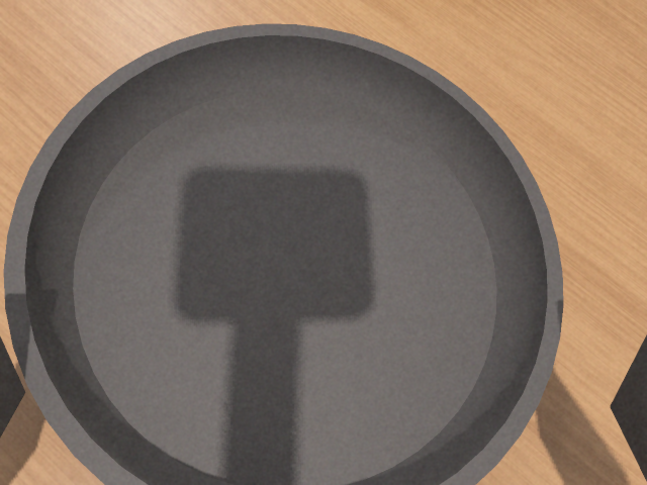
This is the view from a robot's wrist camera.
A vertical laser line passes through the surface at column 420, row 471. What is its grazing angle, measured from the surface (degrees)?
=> 26°
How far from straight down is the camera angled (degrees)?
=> 24°
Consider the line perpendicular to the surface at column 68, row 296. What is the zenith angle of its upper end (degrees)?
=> 53°
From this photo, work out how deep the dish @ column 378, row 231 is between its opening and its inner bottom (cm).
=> 1.5 cm
